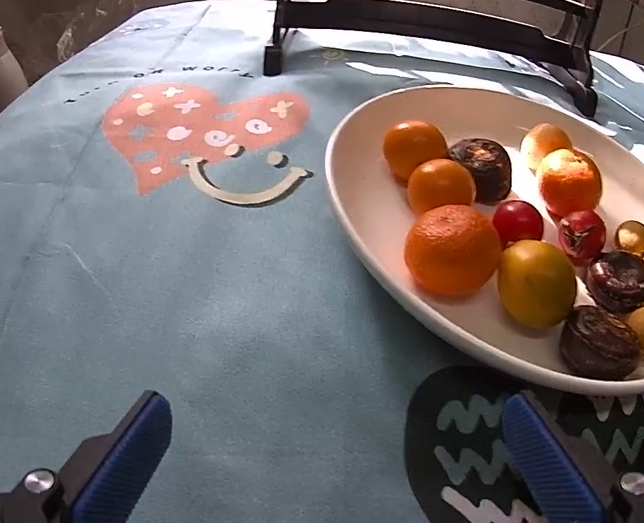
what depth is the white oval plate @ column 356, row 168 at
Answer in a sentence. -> Looking through the camera, the white oval plate @ column 356, row 168 is about 9.5in away.
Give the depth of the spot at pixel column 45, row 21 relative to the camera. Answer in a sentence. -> The spot at pixel column 45, row 21 appears at a camera distance of 35.1in.
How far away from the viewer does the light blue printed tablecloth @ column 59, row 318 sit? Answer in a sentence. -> In camera coordinates, the light blue printed tablecloth @ column 59, row 318 has a depth of 7.0in.
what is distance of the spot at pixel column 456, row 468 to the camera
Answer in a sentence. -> The z-distance from the camera to the spot at pixel column 456, row 468 is 5.9in.
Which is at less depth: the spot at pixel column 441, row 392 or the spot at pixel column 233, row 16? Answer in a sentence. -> Looking at the spot at pixel column 441, row 392 and the spot at pixel column 233, row 16, what sits nearer the lens is the spot at pixel column 441, row 392.
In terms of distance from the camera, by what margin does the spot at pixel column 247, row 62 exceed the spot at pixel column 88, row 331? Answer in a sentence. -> Relative to the spot at pixel column 88, row 331, the spot at pixel column 247, row 62 is further back by 8.2in.
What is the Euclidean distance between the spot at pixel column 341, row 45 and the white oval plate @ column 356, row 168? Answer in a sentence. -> Measured in 3D, the distance from the spot at pixel column 341, row 45 to the white oval plate @ column 356, row 168 is 10.1in.
